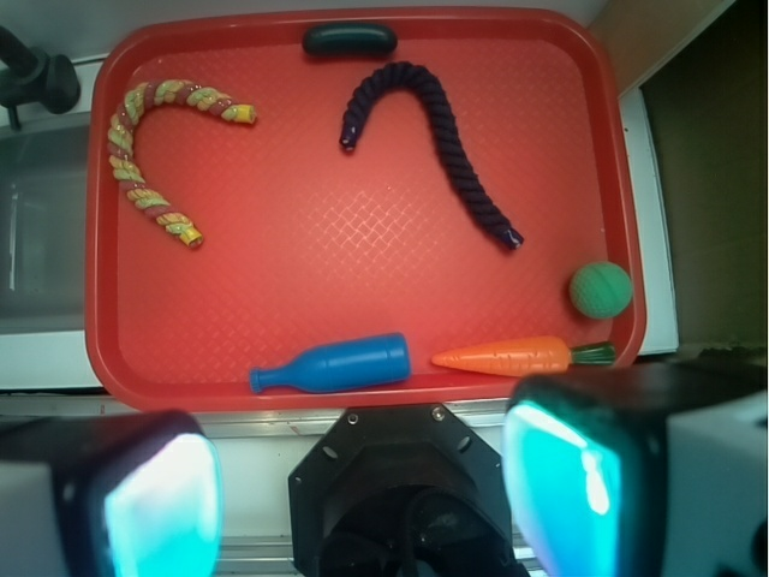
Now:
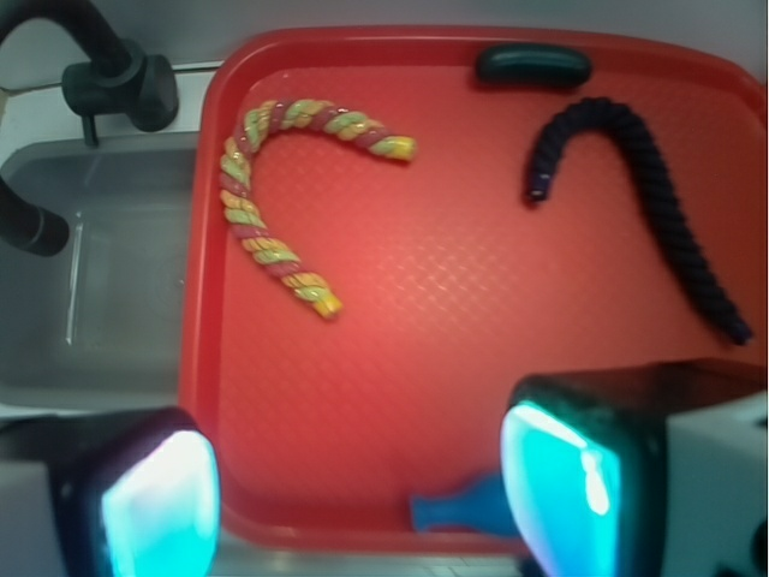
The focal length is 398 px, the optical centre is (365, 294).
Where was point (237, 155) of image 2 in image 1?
[119, 127]
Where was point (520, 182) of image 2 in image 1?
[339, 134]
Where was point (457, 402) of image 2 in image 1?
[290, 302]
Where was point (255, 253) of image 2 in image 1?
[135, 201]
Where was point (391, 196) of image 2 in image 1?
[239, 151]
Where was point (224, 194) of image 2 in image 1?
[111, 158]
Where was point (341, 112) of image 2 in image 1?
[196, 88]
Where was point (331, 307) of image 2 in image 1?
[192, 237]
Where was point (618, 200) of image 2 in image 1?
[416, 143]
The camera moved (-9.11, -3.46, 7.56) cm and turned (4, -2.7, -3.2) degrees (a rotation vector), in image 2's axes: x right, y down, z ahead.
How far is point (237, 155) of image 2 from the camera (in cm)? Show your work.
In image 1: (119, 127)
Lens distortion: too large to triangulate
Estimated depth ≈ 23.0 cm
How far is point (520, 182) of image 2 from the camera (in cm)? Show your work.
In image 1: (339, 134)
Lens distortion: small
Without the rotation = (339, 134) rotated by (-4, 2.7, 3.2) degrees = (366, 165)
Shift in x = 366 - 520 = -154 px
Pixels from centre = 366 - 365 = 1 px
Depth = (focal length * move right - pixels from centre * move ahead) / shift = (398 * (-9.11) - 1 * 7.56) / (-154) = (-3625.78 - 7.56) / (-154) = -3633.34 / (-154) = 23.6 cm
